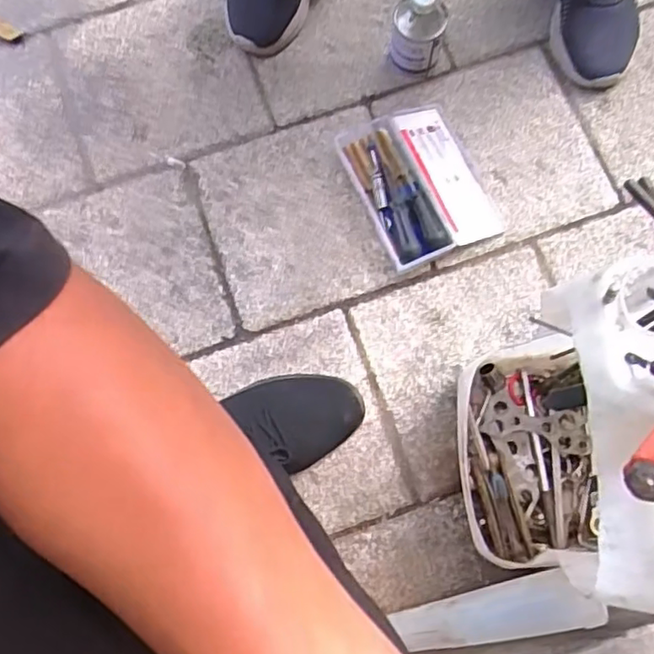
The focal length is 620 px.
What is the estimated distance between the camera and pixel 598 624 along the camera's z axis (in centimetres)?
52.1

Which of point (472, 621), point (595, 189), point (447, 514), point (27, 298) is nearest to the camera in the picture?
point (27, 298)

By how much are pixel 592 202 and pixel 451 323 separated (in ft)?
0.783

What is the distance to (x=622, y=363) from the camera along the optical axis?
0.411 meters

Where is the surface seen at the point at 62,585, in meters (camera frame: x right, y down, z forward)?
(-0.117, 0.114, 0.272)

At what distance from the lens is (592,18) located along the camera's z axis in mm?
769

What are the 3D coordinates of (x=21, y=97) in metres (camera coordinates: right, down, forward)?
(-0.405, -0.304, 0.824)

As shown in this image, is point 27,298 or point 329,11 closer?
point 27,298

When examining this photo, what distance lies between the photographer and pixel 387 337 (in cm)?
74.5

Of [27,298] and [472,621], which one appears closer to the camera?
[27,298]

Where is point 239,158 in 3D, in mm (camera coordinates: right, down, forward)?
(-112, -216, 798)

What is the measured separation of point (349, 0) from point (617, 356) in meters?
0.667

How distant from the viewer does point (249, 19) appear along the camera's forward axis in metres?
0.834

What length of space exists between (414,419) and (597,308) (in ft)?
1.096

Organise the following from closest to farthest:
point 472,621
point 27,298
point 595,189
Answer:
point 27,298 → point 472,621 → point 595,189

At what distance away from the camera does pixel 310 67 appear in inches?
32.60

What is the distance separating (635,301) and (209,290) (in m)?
0.474

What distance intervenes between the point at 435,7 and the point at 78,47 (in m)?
0.469

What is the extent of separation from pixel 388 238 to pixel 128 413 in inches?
23.43

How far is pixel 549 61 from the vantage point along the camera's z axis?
82.4 cm

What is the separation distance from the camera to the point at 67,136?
31.81 inches

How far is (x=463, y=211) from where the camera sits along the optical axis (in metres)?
0.763

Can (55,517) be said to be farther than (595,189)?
No
